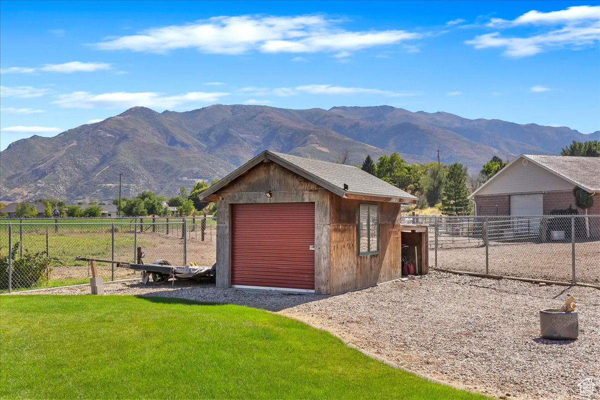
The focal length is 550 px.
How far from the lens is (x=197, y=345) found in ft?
28.0

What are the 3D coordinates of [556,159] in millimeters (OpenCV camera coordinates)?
(17777, -2792, 38156)

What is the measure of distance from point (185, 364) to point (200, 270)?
8.63 m

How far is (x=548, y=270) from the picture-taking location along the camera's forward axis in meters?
18.9

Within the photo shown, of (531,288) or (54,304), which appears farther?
(531,288)

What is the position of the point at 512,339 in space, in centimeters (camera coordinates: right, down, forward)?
(366, 241, 949)

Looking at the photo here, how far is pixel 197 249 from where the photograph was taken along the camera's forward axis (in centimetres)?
2961

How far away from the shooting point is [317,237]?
14.2m

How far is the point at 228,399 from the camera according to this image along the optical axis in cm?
671

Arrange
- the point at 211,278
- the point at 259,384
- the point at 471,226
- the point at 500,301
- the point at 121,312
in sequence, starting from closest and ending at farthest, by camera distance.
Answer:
1. the point at 259,384
2. the point at 121,312
3. the point at 500,301
4. the point at 211,278
5. the point at 471,226

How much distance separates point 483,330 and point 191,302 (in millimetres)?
6419

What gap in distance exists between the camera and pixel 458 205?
188ft

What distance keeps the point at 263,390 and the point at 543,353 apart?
4.60 metres

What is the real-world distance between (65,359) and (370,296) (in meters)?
7.76

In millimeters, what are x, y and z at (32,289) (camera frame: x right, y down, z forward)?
(-7329, 2457, 15055)

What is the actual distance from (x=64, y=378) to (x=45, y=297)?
20.7 ft

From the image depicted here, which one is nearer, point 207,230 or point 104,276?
point 104,276

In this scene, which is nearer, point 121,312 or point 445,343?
point 445,343

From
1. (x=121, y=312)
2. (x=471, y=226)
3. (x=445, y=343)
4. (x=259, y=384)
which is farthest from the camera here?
(x=471, y=226)

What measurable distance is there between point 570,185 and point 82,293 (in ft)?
97.7

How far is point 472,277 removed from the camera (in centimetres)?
1767

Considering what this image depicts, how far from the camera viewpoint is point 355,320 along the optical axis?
36.2 feet

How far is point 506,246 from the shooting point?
1098 inches
